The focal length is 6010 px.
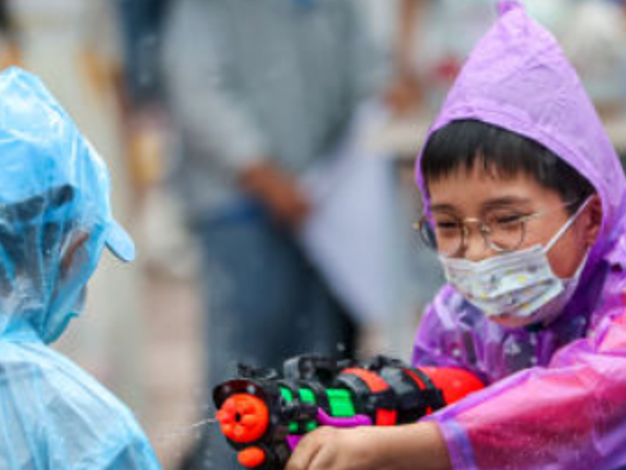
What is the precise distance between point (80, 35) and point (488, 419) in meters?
7.60

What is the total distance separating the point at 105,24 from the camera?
46.2 feet

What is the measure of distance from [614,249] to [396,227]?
672 cm

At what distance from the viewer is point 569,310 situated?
690 cm

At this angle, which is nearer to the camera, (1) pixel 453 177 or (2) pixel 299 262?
(1) pixel 453 177

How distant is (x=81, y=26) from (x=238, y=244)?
0.63m

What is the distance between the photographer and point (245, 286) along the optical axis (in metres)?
13.9

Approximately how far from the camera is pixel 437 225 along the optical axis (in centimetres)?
682

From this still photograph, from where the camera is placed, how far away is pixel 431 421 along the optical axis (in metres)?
6.39

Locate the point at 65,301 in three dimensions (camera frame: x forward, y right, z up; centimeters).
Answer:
(635, -26, -7)

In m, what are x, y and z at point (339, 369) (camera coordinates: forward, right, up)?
(6.45, 0.03, -0.14)

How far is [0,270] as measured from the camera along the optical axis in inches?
243

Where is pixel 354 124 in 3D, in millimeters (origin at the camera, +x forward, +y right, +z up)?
(13989, 96, 257)

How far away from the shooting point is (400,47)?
46.3ft

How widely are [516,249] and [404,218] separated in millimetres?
6851

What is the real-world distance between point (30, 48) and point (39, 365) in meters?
7.71

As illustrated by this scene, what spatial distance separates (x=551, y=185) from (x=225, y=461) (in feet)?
21.9

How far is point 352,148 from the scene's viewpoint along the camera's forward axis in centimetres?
1394

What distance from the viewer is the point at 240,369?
20.3 ft
